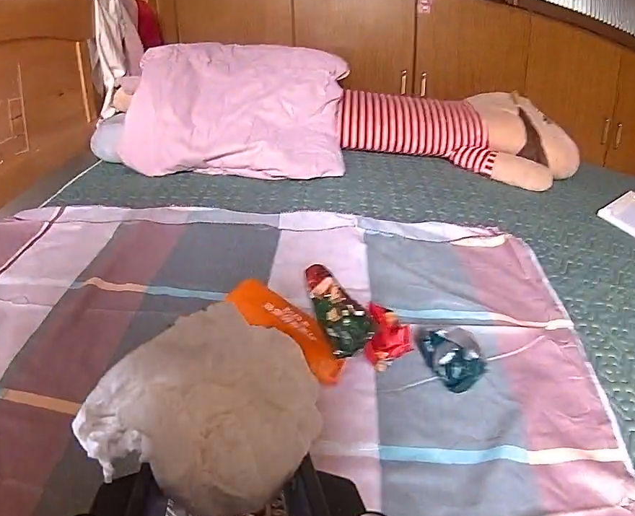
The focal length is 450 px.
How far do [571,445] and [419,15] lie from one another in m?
1.289

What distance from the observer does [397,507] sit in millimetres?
314

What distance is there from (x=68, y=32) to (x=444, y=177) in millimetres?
956

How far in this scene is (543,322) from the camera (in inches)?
21.10

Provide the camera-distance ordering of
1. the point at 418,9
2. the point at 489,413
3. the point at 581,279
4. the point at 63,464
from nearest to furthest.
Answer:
the point at 63,464
the point at 489,413
the point at 581,279
the point at 418,9

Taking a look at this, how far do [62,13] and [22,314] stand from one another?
2.575 ft

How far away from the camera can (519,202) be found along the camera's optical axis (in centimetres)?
92.1

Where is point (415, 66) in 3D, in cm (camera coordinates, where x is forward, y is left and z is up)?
(132.3, -33.4, 62.2)

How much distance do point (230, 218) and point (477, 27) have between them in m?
1.091

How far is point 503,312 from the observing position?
21.64 inches

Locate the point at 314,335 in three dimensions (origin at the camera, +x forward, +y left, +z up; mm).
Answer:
(448, 2, -79)

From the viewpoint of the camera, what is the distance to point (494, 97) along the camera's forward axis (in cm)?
111.8

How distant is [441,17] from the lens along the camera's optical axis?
1.237 meters

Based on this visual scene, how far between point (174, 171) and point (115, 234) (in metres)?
0.282

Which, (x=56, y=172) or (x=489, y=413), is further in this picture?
(x=56, y=172)

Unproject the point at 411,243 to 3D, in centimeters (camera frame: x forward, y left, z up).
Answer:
(68.8, -14.8, 2.5)

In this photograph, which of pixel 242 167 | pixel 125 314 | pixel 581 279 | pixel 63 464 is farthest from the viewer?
pixel 242 167

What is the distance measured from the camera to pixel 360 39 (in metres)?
1.300

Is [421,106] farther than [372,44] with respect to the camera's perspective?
No

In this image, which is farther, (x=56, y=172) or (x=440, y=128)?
(x=440, y=128)

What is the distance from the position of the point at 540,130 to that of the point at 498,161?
17.4cm

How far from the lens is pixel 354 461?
0.351 meters

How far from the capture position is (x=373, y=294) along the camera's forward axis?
0.566m
